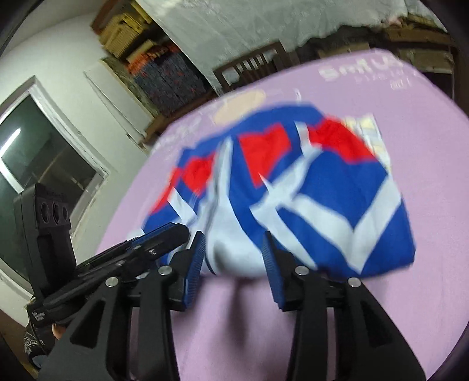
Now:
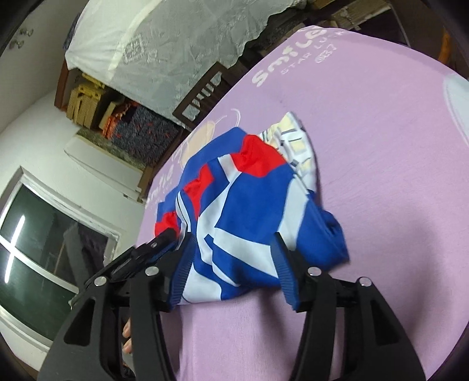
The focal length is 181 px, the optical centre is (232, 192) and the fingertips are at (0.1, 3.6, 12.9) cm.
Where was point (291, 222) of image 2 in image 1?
[378, 216]
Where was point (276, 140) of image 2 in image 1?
[358, 134]
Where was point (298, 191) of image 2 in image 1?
[393, 188]
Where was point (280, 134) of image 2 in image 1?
[361, 130]
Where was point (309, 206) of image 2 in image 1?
[401, 206]
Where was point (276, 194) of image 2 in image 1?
[367, 183]
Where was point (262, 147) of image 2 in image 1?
[350, 134]
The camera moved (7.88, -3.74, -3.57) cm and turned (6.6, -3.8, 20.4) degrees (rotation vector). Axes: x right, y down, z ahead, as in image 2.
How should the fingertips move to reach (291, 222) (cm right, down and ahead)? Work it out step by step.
Match in image 1: (378, 216)
Lens distortion: too large to triangulate
Depth by eye: about 13.2 cm
Right of the camera: about 4.5 cm
Down from the camera: about 2.4 cm
Offset = (right, down, depth) - fingertips = (4.5, 2.4, 13.2) - (0.1, 3.6, 12.9) = (4.4, -1.2, 0.3) cm
Is that point where the fingertips would close? maybe
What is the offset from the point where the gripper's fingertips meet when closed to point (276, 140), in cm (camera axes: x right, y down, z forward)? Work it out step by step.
Match in image 1: (358, 134)
Lens distortion: too large to triangulate
Depth by eye: about 21.5 cm
Right of the camera: about 5.5 cm
Down from the camera: about -6.4 cm
Offset = (right, down, depth) - fingertips = (5.5, -6.4, 21.5) - (0.1, 3.6, 12.9) = (5.4, -10.0, 8.6) cm
Is that point where the fingertips would close? no
